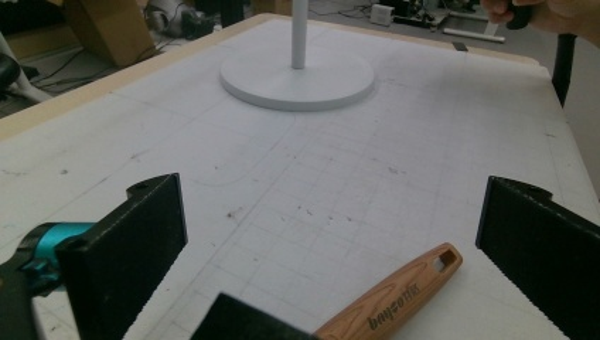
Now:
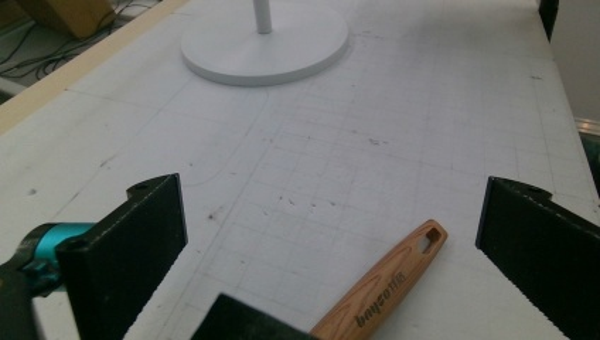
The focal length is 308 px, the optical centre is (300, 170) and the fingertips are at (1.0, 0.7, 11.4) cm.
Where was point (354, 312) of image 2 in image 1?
[367, 314]
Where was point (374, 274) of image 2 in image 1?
[388, 282]
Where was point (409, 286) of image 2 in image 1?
[424, 301]
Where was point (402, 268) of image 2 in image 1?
[417, 280]
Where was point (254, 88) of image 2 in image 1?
[283, 112]
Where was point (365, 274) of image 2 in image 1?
[379, 283]
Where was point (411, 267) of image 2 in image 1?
[425, 281]
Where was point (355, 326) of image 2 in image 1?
[367, 328]
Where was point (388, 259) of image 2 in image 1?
[403, 271]
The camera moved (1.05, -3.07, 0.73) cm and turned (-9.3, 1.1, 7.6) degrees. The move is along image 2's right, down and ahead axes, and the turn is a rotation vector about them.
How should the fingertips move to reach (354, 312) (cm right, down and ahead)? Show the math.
Same point in image 1: (367, 314)
Lens distortion: small
With the camera's turn undone = (367, 314) rotated by (9.3, -1.1, -7.6) degrees = (371, 248)
Shift in y = 248 − 312 = -64 px
Pixels from centre = 248 − 170 = 78 px
Depth = (focal length × move down − pixels from centre × move ahead) ÷ shift = (308 × (-3.07) − 78 × 0.73) ÷ (-64) = (-945.56 − 56.94) ÷ (-64) = -1002.5 ÷ (-64) = 15.7 cm
Right of the camera = (x − centre x) × depth ÷ focal length = (354 − 300) × 15.7 ÷ 308 = 2.8 cm
Down from the camera = (y − centre y) × depth ÷ focal length = (312 − 170) × 15.7 ÷ 308 = 7.2 cm
Offset = (right, down, depth) − fingertips = (2.8, 7.2, 15.7) − (1.0, 0.7, 11.4) = (1.8, 6.5, 4.3) cm
Between the fingers? no
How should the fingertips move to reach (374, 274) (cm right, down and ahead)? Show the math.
Same point in image 1: (388, 282)
Lens distortion: small
With the camera's turn undone = (388, 282) rotated by (9.3, -1.1, -7.6) degrees = (388, 216)
Shift in y = 216 − 274 = -58 px
Pixels from centre = 216 − 170 = 46 px
Depth = (focal length × move down − pixels from centre × move ahead) ÷ shift = (308 × (-3.07) − 46 × 0.73) ÷ (-58) = (-945.56 − 33.58) ÷ (-58) = -979.14 ÷ (-58) = 16.9 cm
Right of the camera = (x − centre x) × depth ÷ focal length = (374 − 300) × 16.9 ÷ 308 = 4.1 cm
Down from the camera = (y − centre y) × depth ÷ focal length = (274 − 170) × 16.9 ÷ 308 = 5.7 cm
Offset = (right, down, depth) − fingertips = (4.1, 5.7, 16.9) − (1.0, 0.7, 11.4) = (3.1, 5.0, 5.5) cm
Between the fingers? no
